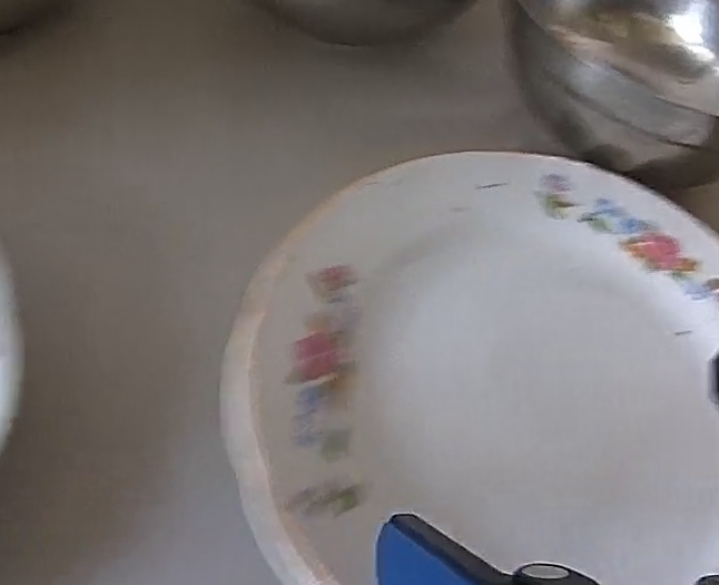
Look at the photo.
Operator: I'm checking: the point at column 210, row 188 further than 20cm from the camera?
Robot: Yep
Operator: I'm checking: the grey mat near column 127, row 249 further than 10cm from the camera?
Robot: Yep
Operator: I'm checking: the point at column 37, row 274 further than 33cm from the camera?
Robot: Nope
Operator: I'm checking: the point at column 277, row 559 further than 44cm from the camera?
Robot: Nope
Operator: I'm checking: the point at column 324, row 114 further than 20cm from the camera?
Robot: Yep
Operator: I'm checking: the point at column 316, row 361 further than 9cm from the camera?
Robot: Yep
